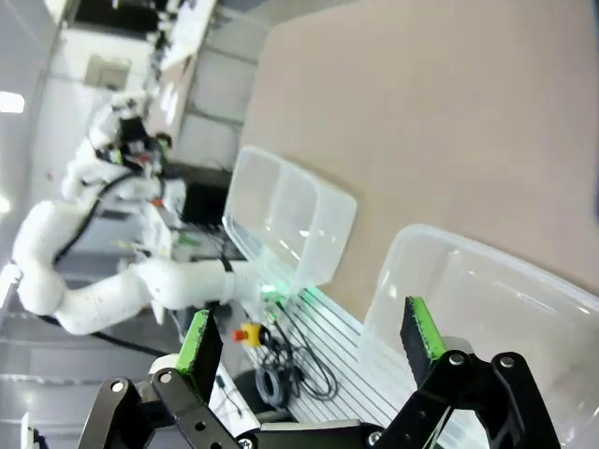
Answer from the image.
Compute the depth of pixel [504, 431] in camera coordinates. Report lengths in cm. Answer: about 7.4 cm
Give me the range from the camera to pixel [503, 299]. Report lengths in cm. Answer: about 36.0 cm
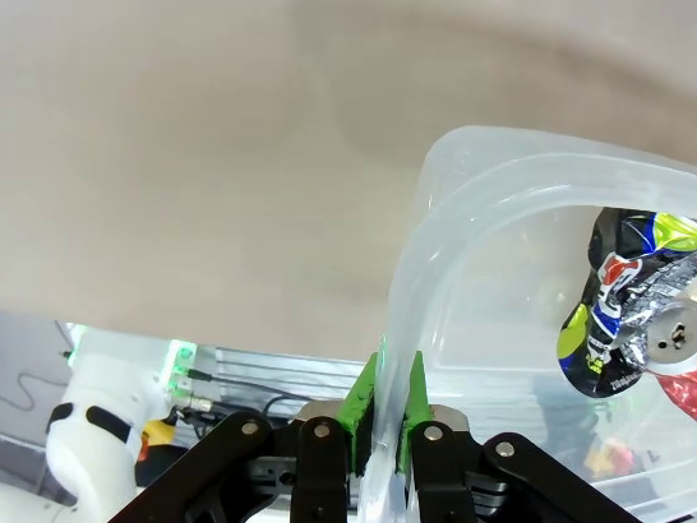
Compute the depth of pixel [65, 439] in camera coordinates. Report lengths in cm. Answer: about 41.8 cm
Give me the range from the camera to pixel [183, 346]. Report lengths in cm. Answer: about 60.4 cm
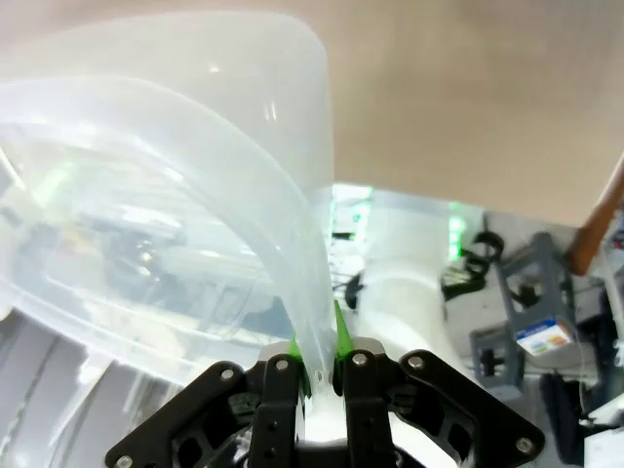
Compute the depth of pixel [546, 418] in camera coordinates. Report lengths in cm. Answer: about 175.5 cm
Give me the range from the camera to pixel [435, 214]. Report lengths in cm. Answer: about 49.4 cm
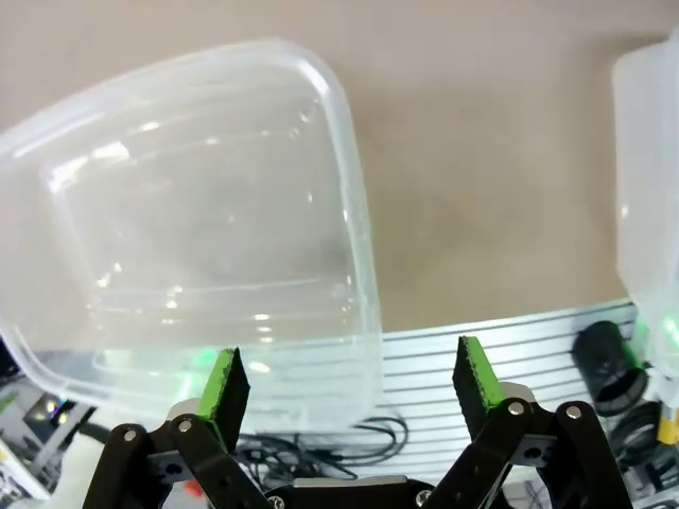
Compute the depth of pixel [326, 469] in camera coordinates. Report lengths in cm. Answer: about 59.7 cm
Give me the range from the camera to pixel [395, 23]. Report lengths in cm. Answer: about 20.1 cm
